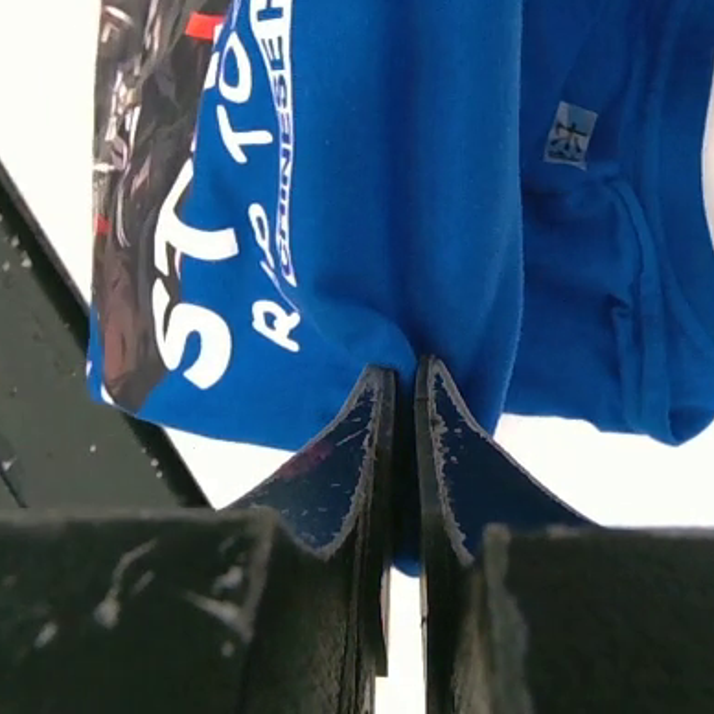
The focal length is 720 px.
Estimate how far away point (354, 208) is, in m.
0.136
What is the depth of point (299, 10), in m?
0.131
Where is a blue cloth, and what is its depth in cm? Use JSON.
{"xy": [405, 65], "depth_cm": 13.3}
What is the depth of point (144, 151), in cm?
20.9
